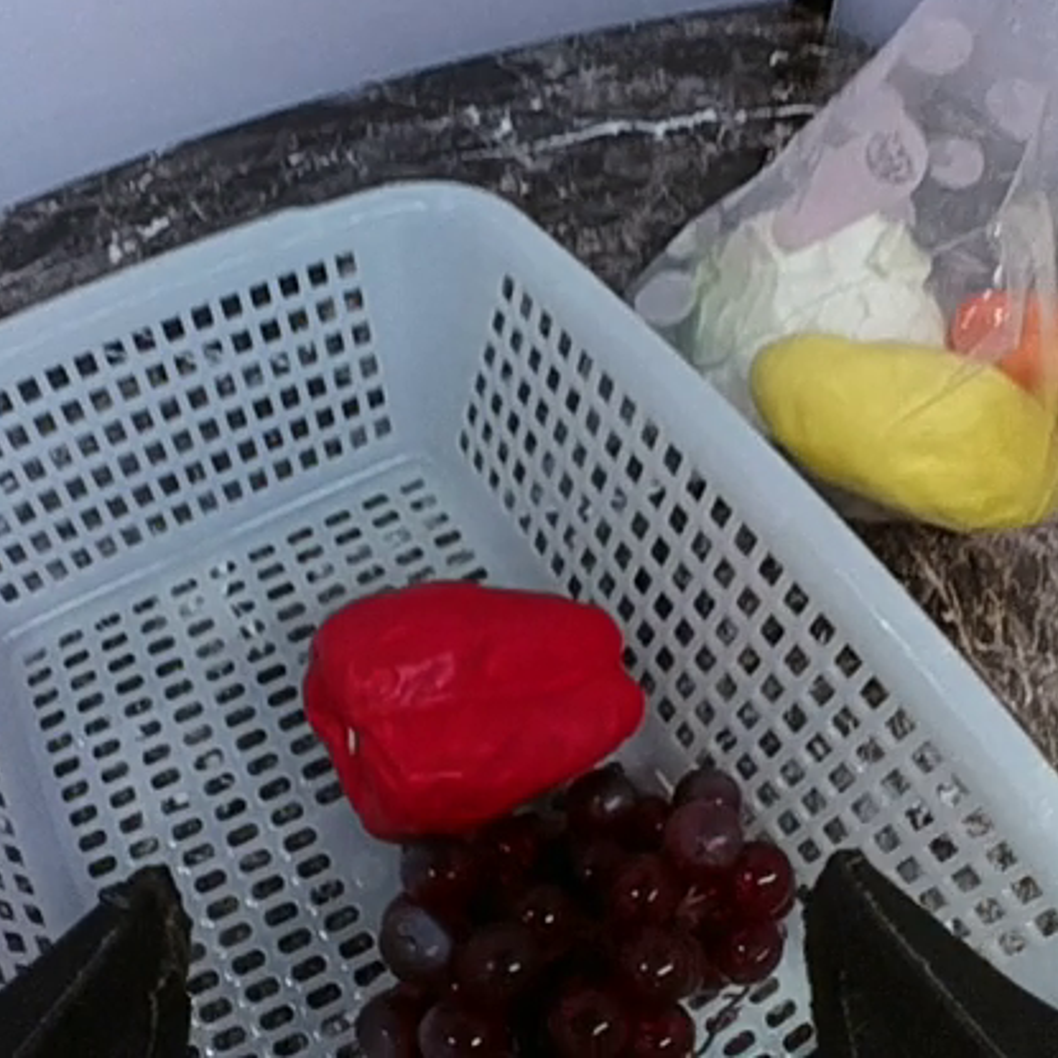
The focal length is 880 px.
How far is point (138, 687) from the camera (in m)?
0.279
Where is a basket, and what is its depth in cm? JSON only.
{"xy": [57, 559], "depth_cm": 28.9}
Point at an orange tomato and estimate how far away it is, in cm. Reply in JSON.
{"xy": [987, 325], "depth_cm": 22.8}
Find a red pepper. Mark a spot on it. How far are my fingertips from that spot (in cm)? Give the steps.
Where the fingertips would meet: at (501, 912), depth: about 9.2 cm
Red pepper: at (460, 699), depth: about 21.4 cm
Ahead = object depth - fingertip depth = 21.4 - 9.2 = 12.2 cm
Right of the fingertips: about -0.7 cm
Down from the fingertips: about 0.9 cm
Distance = sqrt(ahead^2 + right^2 + down^2) = sqrt(12.2^2 + (-0.7)^2 + 0.9^2) = 12.3 cm
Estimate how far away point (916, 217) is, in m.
0.238
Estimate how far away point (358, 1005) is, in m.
0.215
